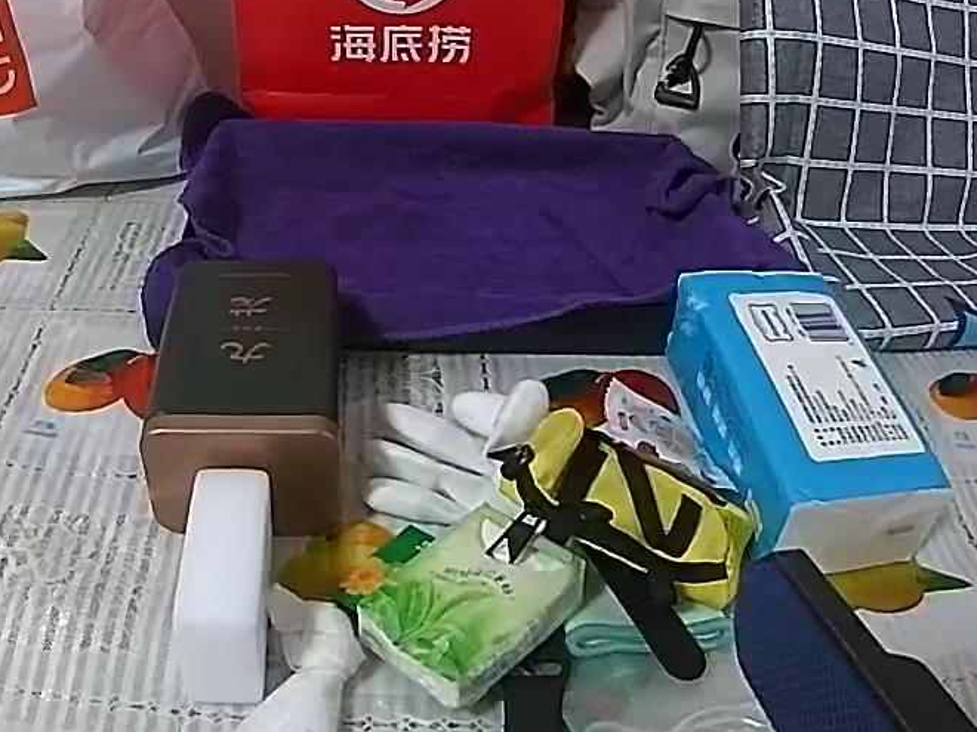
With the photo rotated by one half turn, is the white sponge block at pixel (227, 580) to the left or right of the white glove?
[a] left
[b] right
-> b
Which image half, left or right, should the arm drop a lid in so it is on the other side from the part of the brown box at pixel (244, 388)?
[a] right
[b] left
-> a
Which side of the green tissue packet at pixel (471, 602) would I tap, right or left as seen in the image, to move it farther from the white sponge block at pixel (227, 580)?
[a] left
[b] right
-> a
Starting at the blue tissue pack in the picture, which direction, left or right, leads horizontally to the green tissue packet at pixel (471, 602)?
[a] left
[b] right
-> a
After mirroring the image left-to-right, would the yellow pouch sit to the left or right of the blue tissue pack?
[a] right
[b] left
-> a
